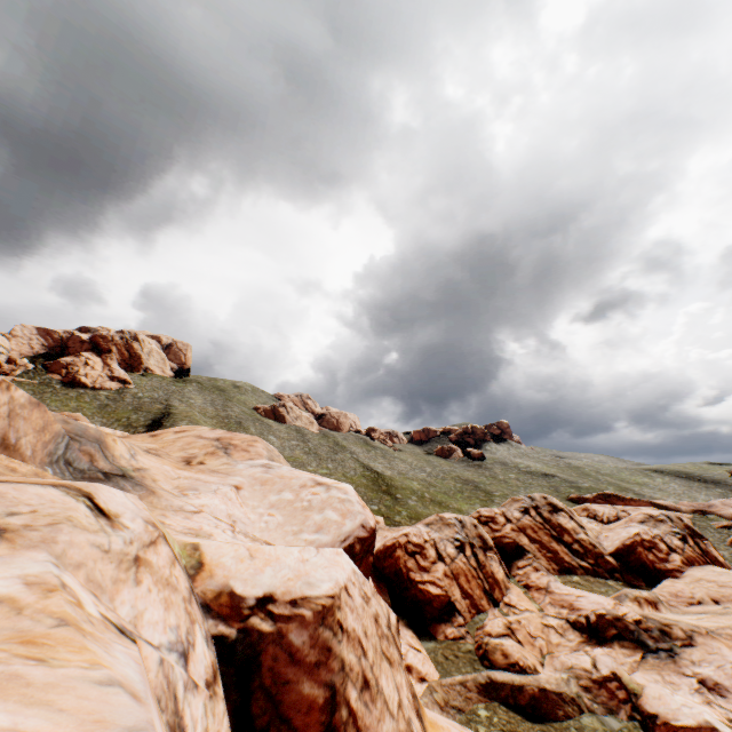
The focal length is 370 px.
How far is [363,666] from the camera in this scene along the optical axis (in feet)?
31.5

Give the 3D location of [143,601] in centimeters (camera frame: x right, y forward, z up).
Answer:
(-402, 662, -425)

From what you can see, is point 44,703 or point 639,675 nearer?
point 44,703

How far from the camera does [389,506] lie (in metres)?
56.9

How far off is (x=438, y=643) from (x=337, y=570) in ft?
81.1

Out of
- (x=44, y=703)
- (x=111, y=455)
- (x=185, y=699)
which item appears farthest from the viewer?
(x=111, y=455)

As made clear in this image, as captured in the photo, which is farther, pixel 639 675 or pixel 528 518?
pixel 528 518

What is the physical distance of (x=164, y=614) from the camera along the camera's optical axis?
6.89 m

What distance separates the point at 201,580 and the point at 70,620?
595 cm

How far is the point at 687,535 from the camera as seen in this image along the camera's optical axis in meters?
44.6

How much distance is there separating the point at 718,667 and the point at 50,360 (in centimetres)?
10767

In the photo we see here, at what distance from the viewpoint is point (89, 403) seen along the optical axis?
7006cm

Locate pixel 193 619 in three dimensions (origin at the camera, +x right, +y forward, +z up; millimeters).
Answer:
(-3577, 7605, -5264)

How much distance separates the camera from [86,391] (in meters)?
73.4

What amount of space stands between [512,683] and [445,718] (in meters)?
10.9

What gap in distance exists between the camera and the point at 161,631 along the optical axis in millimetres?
6574

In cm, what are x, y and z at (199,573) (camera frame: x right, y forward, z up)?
(-422, 928, -526)

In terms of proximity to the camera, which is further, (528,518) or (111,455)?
(528,518)

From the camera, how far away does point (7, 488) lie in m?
6.84

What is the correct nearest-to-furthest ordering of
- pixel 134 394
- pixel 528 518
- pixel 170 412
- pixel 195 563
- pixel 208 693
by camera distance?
pixel 208 693 → pixel 195 563 → pixel 528 518 → pixel 170 412 → pixel 134 394

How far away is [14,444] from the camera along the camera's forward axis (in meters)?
11.1

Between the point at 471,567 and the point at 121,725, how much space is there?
39161 millimetres

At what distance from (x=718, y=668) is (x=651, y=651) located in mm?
3948
